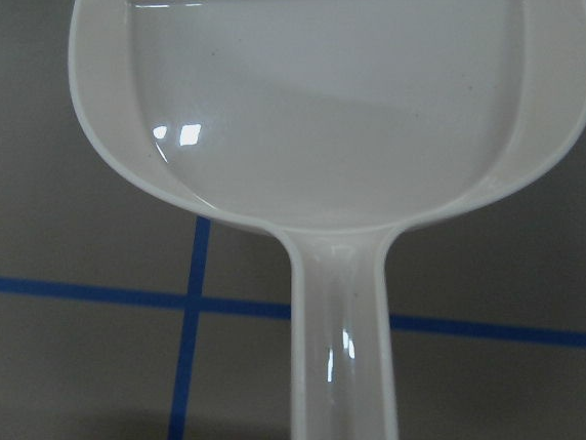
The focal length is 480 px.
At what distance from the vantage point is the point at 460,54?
0.220 meters

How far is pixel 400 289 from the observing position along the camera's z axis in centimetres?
33.7

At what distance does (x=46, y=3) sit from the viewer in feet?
1.164

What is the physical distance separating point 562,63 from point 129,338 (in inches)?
11.80

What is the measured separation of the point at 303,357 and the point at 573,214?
0.981 feet

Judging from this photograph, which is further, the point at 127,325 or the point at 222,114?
the point at 127,325

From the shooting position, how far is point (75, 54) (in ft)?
0.623

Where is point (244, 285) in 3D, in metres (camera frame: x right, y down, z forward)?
(-0.034, 0.046, 0.334)

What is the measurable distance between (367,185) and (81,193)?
0.740ft

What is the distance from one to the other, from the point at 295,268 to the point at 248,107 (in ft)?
0.328

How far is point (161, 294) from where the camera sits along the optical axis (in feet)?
1.092

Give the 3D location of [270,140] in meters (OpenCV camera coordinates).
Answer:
(-0.010, -0.036, 0.216)

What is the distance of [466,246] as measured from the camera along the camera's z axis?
342 millimetres

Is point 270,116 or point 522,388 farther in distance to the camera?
point 522,388

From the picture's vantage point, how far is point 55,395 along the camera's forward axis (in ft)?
1.062

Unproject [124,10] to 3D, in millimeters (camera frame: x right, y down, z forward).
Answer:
(-80, -99, 226)

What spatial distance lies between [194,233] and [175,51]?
143 millimetres

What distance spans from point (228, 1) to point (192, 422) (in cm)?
26.1

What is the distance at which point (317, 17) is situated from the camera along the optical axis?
0.225 meters

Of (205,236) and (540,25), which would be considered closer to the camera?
(540,25)

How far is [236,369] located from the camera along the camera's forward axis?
0.328m
